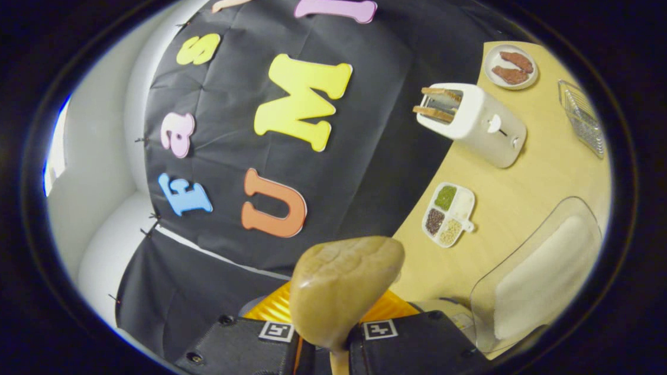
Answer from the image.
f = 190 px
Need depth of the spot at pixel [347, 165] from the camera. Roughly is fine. 67 centimetres.
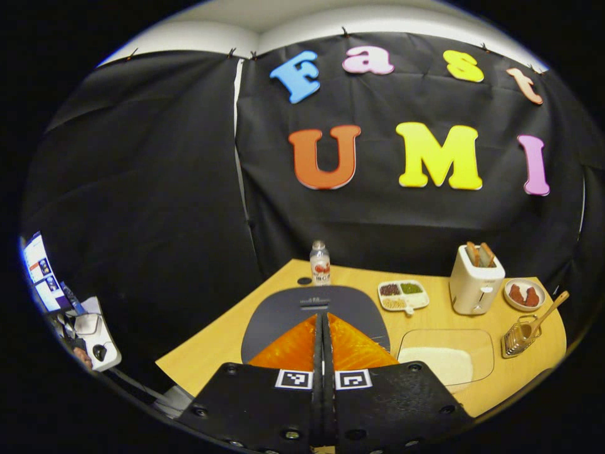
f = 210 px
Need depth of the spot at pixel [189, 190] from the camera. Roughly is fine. 77 centimetres.
